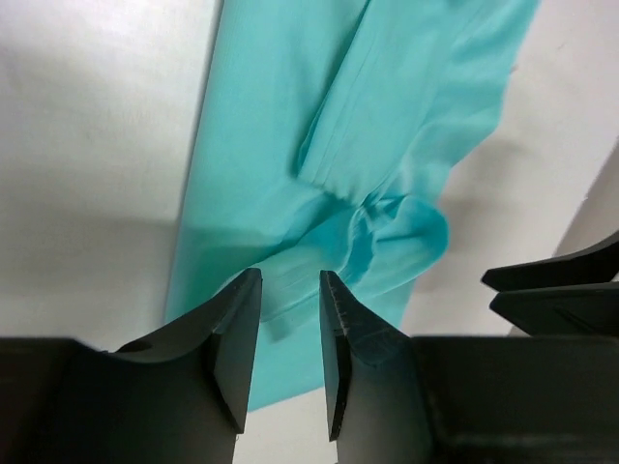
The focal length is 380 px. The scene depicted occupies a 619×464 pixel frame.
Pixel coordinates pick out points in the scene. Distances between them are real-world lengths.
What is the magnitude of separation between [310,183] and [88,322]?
14.7 centimetres

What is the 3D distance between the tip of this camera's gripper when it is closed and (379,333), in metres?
0.069

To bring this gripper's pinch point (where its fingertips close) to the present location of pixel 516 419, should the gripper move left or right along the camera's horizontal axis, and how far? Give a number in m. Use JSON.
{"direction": "right", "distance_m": 0.022}

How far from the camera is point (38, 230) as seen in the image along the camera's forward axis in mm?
161

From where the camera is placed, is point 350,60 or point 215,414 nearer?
point 215,414

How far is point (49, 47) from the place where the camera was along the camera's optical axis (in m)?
0.136

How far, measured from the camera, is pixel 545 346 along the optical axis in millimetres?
34

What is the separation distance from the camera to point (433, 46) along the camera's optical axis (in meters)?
0.249

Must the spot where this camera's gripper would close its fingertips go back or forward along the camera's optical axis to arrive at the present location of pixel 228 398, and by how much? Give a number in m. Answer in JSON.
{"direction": "back", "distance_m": 0.057}

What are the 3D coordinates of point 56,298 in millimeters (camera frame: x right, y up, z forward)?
(-117, -30, 178)

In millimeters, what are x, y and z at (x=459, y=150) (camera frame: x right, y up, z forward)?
(134, 73, 321)

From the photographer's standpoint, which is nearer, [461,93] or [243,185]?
[243,185]

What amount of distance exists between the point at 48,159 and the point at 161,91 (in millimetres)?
53

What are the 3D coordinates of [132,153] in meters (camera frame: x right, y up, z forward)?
(-0.076, 0.037, 0.169)

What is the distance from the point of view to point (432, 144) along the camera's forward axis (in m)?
0.296

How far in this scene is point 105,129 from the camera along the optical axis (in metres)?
0.158

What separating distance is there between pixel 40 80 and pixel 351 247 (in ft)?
0.615

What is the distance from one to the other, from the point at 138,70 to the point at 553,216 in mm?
579

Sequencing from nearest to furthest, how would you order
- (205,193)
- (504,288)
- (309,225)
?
(205,193) < (309,225) < (504,288)

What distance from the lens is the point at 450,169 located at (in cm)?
32.7

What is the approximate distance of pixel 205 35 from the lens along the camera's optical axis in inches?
6.47

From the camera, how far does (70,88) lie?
14.5 cm

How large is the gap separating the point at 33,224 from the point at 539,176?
1.619 ft

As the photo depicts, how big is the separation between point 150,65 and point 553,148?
451 millimetres

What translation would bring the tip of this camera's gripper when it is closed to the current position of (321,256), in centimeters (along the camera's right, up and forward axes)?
(1.8, 0.3, 9.8)

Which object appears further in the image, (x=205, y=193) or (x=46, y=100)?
(x=205, y=193)

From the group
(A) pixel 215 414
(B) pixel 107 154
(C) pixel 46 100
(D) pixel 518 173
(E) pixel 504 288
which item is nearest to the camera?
(A) pixel 215 414
